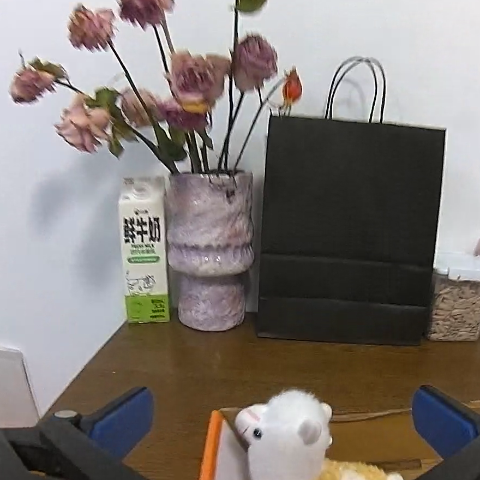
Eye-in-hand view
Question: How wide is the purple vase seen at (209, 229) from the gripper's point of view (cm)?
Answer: 12.8cm.

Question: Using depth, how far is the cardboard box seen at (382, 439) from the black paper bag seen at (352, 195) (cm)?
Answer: 33.8cm.

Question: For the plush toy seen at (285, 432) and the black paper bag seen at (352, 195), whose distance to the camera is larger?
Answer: The black paper bag.

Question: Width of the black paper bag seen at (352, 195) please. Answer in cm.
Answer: 25.0cm.

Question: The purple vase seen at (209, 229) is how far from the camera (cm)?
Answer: 56.4cm.

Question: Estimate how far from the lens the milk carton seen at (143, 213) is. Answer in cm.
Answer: 58.9cm.

